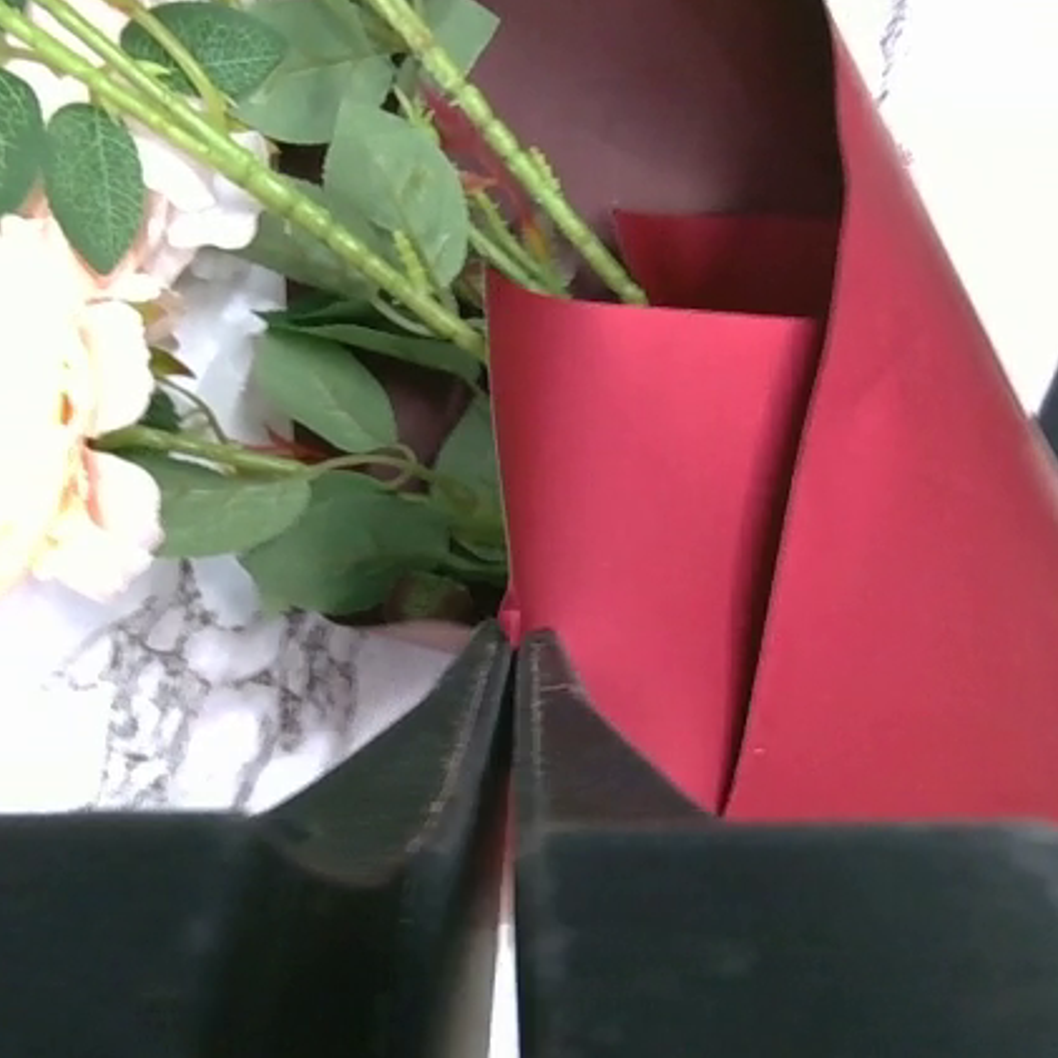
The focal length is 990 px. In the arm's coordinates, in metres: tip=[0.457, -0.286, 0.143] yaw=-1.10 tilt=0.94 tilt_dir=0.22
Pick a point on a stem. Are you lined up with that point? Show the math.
Stem: at (581, 234)
Where the gripper would land if it went straight down: (408, 607)
Gap right in the picture: about 0.040 m
Gap up in the picture: about 0.090 m
Picture right, in the arm's axes = (cos(yaw), sin(yaw)) = (cos(-1.10), sin(-1.10)) = (0.454, -0.891)
Picture up, in the arm's axes = (-sin(yaw), cos(yaw)) = (0.891, 0.454)
Move = gap right * picture right + gap up * picture up = 0.040 * (0.454, -0.891) + 0.090 * (0.891, 0.454) = (0.098, 0.005) m
Target = tip + move = (0.457, -0.286) + (0.098, 0.005) = (0.555, -0.281) m
Distance to move = sqrt(0.098^2 + 0.005^2) = 0.098 m
Lined up (within 0.02 m)? 0.098 >= 0.02, so no
